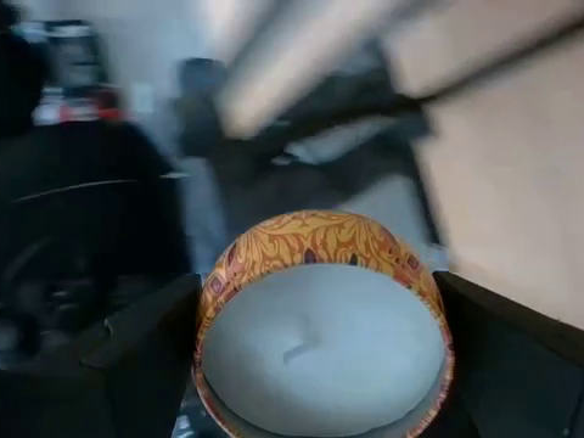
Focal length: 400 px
the orange-patterned tealight candle @ (324, 323) z-depth: 9.2 centimeters
depth order point (528, 194) vs point (484, 340) - farther: point (528, 194)
distance camera to point (549, 355): 6.6 centimeters
which nearer point (578, 394) or point (409, 23): point (578, 394)
range the orange-patterned tealight candle @ (324, 323) to point (565, 419): 4.6 centimeters
point (565, 419) range from camera: 6.3 centimeters
point-to-point distance point (528, 194)–point (409, 23): 14.9 centimeters
depth of point (408, 105): 31.7 centimeters
